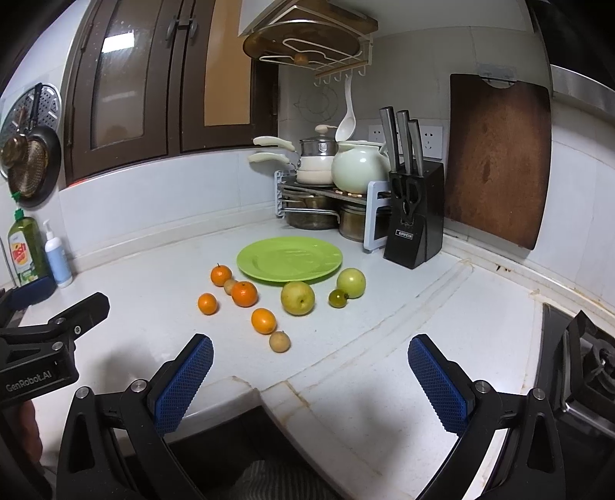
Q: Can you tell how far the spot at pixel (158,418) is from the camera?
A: From where the picture was taken, the spot at pixel (158,418) is about 5.4 cm away.
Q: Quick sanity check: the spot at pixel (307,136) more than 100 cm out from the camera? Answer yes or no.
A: no
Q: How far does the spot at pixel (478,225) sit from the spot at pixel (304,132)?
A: The spot at pixel (304,132) and the spot at pixel (478,225) are 62.0 cm apart.
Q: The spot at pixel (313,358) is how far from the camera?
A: In this image, the depth of the spot at pixel (313,358) is roughly 27.1 cm.
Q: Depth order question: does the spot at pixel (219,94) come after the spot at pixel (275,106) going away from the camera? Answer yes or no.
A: no
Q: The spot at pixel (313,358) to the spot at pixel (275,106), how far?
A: In the real scene, the spot at pixel (313,358) and the spot at pixel (275,106) are separated by 83.7 cm, point to point.
